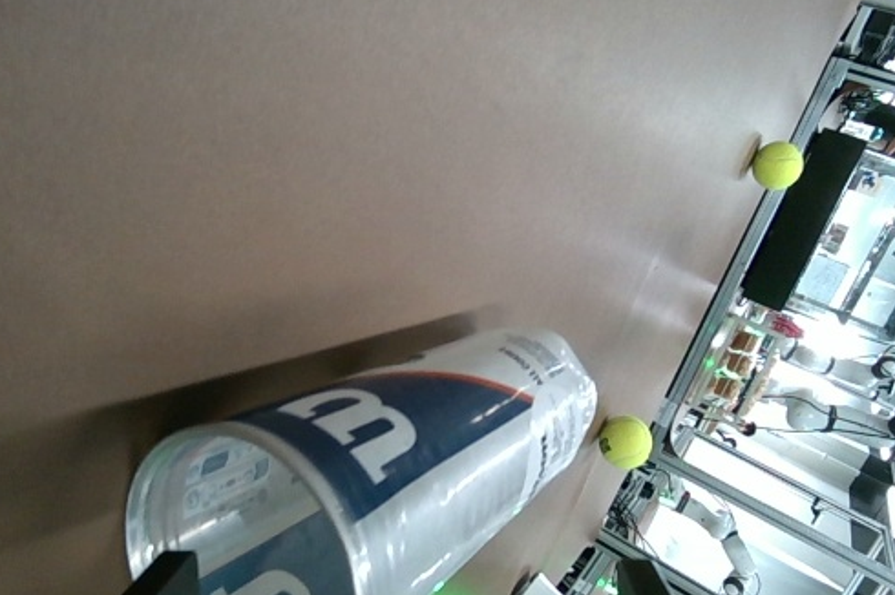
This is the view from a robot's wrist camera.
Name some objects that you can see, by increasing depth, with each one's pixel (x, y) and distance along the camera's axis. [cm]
yellow tennis ball: [625, 442], 89.0 cm
yellow tennis ball: [775, 167], 98.6 cm

